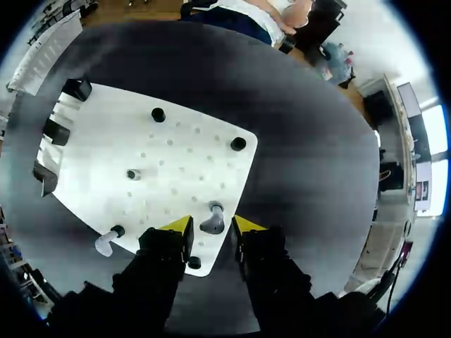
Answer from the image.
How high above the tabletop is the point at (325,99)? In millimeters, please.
It's 0 millimeters up.
